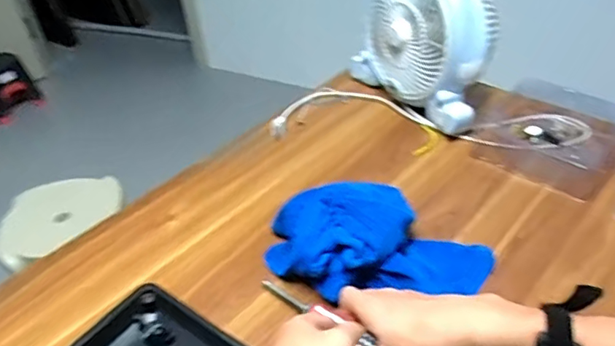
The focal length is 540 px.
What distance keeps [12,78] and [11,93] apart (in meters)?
0.072

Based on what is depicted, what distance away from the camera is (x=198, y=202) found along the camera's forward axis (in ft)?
2.363

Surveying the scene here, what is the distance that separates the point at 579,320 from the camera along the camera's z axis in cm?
41.9

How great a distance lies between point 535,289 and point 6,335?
1.932ft

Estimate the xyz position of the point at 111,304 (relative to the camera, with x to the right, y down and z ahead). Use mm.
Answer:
(-225, 151, 615)

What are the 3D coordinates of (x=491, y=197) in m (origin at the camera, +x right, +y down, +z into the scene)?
(0.242, 0.033, 0.709)

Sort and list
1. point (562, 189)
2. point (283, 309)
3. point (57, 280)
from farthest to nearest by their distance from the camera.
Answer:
point (562, 189)
point (57, 280)
point (283, 309)

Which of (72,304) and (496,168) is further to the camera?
(496,168)

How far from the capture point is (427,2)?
0.768 meters

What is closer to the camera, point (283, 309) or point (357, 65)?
point (283, 309)

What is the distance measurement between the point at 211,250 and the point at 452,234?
0.300 metres

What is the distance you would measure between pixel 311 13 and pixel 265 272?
1.578 m

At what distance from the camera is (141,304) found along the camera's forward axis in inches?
21.19

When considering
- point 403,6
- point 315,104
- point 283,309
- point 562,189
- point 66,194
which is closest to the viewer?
point 283,309

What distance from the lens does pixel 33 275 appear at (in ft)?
2.145

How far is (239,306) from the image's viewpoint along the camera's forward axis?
1.934 ft

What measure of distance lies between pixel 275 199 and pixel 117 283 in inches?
8.67

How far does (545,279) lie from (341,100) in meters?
0.438

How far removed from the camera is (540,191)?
0.696 m

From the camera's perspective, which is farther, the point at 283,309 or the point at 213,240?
the point at 213,240

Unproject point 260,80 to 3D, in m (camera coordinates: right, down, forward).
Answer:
(-0.236, -0.461, 2.669)

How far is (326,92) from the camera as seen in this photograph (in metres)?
0.949

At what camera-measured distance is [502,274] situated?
60.2 centimetres
